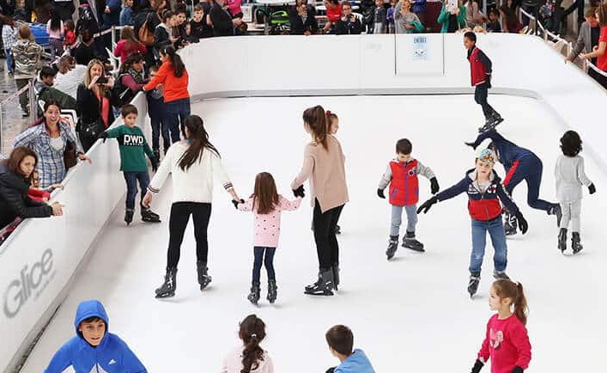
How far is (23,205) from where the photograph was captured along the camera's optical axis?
10.3 meters

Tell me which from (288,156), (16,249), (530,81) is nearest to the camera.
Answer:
(16,249)

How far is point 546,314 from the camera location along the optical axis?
11.2 metres

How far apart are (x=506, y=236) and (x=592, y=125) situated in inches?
148

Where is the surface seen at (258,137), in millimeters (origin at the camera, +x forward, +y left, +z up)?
(19082, 587, 651)

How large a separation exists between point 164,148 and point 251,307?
5.22m

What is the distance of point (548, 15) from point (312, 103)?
785 cm

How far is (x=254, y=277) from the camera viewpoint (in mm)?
11447

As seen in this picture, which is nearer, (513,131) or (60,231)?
(60,231)

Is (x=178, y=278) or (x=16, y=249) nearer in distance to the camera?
(x=16, y=249)

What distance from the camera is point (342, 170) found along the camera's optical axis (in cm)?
1152

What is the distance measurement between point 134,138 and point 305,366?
4.33m

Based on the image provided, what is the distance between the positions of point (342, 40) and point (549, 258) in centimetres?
1041

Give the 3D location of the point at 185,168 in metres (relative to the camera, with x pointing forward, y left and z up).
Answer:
(11.50, 0.93, 0.15)

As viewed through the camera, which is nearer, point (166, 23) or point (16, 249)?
point (16, 249)

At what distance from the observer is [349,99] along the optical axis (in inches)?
889

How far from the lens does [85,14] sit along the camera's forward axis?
78.9 ft

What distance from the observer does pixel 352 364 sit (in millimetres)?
7853

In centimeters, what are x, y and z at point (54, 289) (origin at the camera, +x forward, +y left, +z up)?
(1149, 196, -81)

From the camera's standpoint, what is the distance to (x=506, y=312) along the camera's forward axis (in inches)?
315

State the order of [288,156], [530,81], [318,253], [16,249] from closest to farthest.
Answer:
[16,249] < [318,253] < [288,156] < [530,81]

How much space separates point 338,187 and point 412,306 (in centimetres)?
111

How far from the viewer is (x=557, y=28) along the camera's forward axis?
1093 inches
